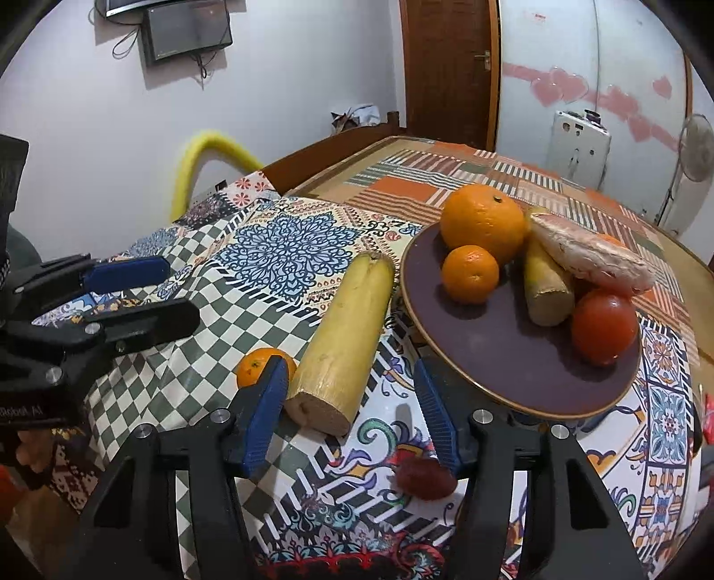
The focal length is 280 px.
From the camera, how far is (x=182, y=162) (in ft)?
3.141

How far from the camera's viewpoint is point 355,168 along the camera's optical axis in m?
0.880

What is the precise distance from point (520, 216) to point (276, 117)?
61.33 inches

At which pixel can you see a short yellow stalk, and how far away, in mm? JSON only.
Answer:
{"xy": [545, 285], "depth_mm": 136}

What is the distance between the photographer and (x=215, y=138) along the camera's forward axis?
3.341 ft

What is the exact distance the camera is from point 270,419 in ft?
0.296

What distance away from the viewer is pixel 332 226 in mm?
279

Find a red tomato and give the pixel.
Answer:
[603, 329]

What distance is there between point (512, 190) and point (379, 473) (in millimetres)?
894

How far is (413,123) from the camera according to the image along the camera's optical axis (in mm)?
2349

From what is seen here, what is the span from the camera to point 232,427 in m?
0.072

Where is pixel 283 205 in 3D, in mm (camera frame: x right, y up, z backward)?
(-82, 114, -327)

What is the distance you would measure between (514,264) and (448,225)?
0.069 metres

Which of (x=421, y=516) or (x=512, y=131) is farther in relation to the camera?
(x=512, y=131)

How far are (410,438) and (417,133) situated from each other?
2936 millimetres

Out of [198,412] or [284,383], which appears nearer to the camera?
[284,383]

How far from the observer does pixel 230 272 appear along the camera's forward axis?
0.232 m

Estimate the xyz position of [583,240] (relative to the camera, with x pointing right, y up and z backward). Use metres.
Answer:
(0.138, 0.033, -0.117)

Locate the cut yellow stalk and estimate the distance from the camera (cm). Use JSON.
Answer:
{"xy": [343, 338], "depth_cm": 13.3}

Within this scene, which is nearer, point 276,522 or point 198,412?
point 276,522
